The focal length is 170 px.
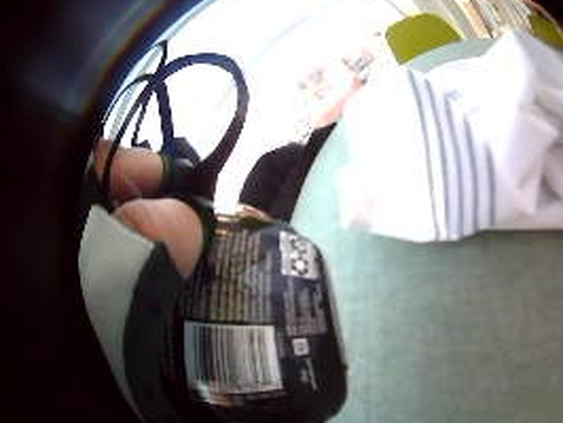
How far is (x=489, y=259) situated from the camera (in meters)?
0.052

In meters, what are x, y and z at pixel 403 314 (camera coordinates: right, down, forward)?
(0.094, 0.089, 0.102)

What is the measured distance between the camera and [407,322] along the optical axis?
0.311ft

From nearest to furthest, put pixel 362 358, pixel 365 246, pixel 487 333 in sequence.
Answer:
pixel 487 333, pixel 362 358, pixel 365 246

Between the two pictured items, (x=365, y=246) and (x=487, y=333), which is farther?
(x=365, y=246)

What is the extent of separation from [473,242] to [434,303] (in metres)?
0.059

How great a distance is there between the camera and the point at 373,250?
161mm

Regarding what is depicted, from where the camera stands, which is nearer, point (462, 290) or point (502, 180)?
point (502, 180)

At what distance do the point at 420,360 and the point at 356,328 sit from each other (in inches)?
2.93

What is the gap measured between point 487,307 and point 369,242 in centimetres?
13.8

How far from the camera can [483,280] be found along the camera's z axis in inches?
2.04

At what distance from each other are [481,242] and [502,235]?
0.064 feet

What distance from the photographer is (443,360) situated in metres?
0.052

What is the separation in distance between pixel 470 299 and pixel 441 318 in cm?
2.8

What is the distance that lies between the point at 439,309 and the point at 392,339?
0.167 feet

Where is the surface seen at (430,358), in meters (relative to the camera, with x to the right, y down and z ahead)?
(0.098, 0.115, 0.061)

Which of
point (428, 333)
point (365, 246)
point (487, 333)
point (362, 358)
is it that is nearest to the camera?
point (487, 333)

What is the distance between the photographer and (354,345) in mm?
134

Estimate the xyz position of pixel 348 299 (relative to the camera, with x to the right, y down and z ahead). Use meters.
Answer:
(0.068, 0.099, 0.167)

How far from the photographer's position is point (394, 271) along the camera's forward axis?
4.99 inches

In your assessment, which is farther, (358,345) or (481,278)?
(358,345)

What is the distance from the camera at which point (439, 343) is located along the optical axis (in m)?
0.062

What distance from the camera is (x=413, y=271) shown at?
0.360 ft
